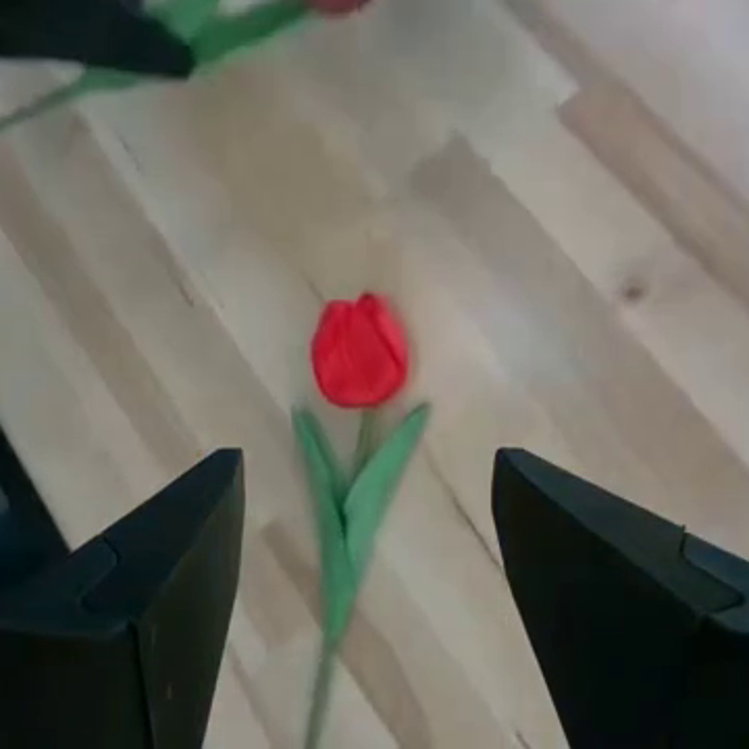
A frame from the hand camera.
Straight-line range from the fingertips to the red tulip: 16.5 cm.
